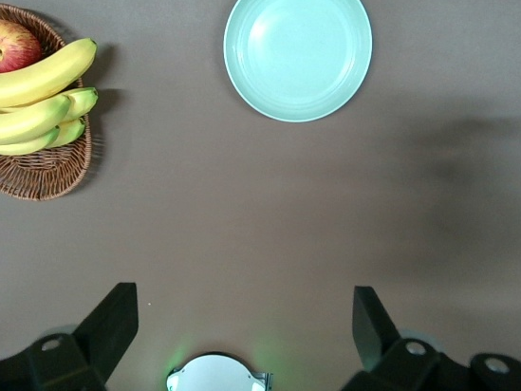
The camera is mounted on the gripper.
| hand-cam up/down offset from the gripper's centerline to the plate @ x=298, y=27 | up 223 millimetres |
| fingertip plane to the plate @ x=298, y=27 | 361 millimetres |
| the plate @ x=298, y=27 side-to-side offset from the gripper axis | right 50 millimetres |
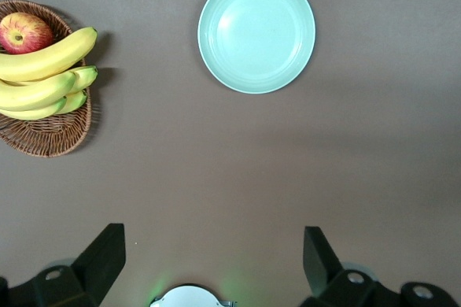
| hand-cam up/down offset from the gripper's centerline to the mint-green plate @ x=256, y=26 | up 206 millimetres |
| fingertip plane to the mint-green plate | 387 millimetres |
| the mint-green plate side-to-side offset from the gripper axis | right 50 millimetres |
